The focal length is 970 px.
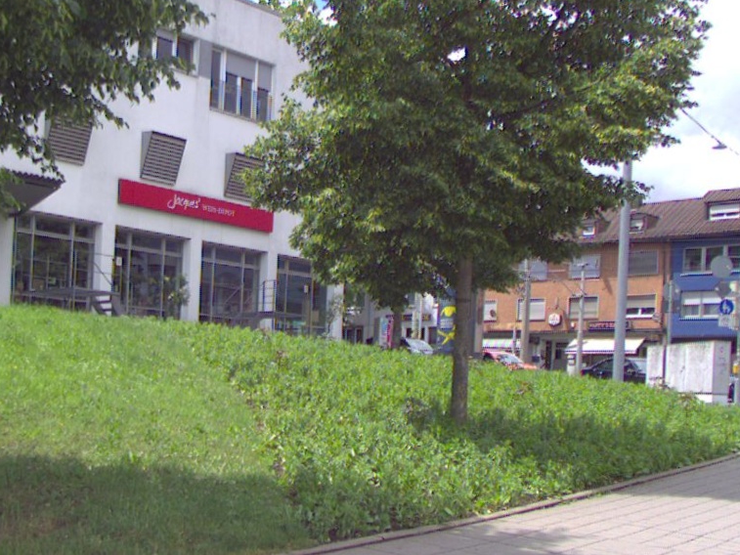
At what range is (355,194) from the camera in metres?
11.8

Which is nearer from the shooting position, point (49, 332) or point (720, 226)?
point (49, 332)

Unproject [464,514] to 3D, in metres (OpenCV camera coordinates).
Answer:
(0.78, 1.90, 8.27)

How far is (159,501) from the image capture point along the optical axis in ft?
22.9

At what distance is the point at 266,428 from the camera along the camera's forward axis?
1079 cm

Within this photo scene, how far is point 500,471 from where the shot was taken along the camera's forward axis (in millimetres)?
9633

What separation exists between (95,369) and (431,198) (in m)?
5.32

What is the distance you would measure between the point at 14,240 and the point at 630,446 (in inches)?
785

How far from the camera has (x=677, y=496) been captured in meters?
10.1

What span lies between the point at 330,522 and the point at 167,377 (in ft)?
24.4

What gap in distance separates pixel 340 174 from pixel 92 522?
693cm

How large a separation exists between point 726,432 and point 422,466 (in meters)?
8.29

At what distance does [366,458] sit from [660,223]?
207ft

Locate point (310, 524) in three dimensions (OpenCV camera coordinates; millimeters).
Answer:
(-424, 1731, 7034)

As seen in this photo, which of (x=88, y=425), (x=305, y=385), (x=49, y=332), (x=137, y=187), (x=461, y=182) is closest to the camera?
(x=88, y=425)

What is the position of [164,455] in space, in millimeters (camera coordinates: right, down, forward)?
(-1860, 1564, 8671)

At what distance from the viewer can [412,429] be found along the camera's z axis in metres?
11.5

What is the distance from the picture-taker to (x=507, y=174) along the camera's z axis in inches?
446

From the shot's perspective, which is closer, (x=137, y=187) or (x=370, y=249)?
(x=370, y=249)

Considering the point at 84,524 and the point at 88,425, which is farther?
the point at 88,425

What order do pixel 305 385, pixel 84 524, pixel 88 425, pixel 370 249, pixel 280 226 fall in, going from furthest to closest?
pixel 280 226 → pixel 305 385 → pixel 370 249 → pixel 88 425 → pixel 84 524

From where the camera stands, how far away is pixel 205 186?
33807 millimetres

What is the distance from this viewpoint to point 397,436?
10874mm
